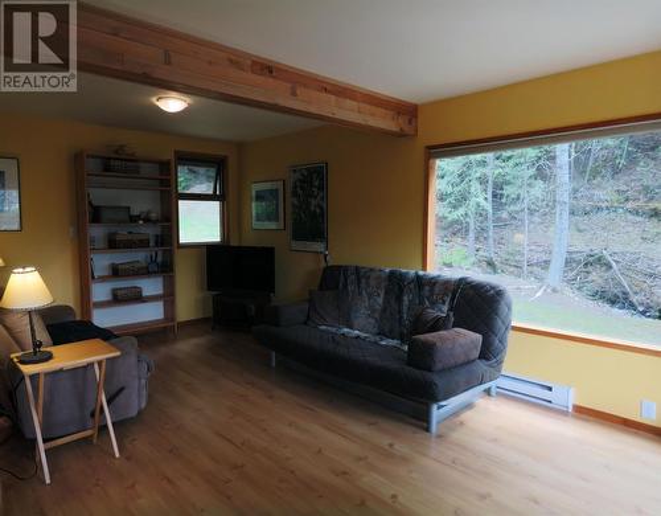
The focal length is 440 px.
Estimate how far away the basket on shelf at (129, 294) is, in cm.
508.8
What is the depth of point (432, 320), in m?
3.332
